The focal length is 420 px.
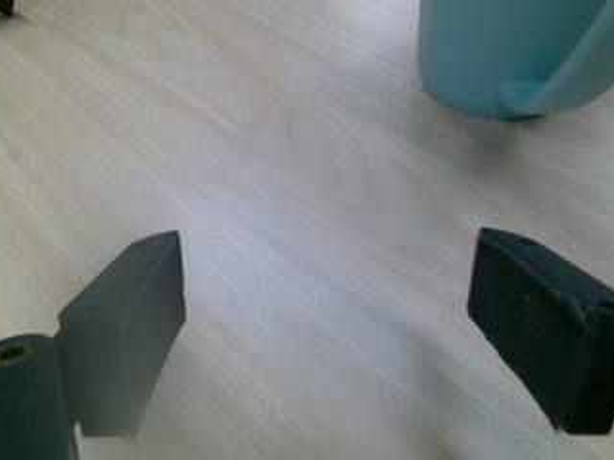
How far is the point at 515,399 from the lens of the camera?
127 millimetres

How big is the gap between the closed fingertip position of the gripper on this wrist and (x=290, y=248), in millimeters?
46

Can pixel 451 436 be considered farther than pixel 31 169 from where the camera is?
No

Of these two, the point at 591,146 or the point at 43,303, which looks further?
the point at 591,146

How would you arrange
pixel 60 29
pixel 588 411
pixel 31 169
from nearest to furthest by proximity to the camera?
1. pixel 588 411
2. pixel 31 169
3. pixel 60 29

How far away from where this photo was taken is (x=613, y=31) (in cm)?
10.3

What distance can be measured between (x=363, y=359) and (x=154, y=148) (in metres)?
0.128

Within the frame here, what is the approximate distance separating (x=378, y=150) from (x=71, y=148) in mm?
141

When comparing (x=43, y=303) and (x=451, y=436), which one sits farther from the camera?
(x=43, y=303)

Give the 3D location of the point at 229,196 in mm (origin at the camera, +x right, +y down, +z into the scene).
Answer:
(-32, -14, 170)

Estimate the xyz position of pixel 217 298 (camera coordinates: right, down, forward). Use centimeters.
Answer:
(-3.2, 2.4, 14.8)

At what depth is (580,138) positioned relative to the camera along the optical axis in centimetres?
17.3

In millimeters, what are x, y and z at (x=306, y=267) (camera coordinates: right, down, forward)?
(-1, 14, 153)

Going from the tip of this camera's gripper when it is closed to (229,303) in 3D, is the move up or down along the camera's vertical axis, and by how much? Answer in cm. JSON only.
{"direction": "down", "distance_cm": 2.0}

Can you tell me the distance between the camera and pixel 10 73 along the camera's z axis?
226 mm

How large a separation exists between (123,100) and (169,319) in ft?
0.513

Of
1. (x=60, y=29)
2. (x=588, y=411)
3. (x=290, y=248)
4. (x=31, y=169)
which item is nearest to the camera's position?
(x=588, y=411)

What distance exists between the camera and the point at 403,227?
0.158 metres

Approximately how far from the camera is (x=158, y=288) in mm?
82

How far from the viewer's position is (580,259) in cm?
14.8

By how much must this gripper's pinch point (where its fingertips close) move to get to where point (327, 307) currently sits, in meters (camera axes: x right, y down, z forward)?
(0.002, 0.020, 0.032)

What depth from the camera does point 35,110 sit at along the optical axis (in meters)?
0.208

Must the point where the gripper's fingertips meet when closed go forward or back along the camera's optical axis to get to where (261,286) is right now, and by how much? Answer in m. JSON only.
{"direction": "forward", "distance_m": 0.037}

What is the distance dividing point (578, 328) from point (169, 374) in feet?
0.381

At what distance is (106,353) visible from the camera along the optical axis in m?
0.065

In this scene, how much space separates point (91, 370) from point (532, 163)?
0.169 metres

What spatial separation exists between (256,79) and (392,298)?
12.6 centimetres
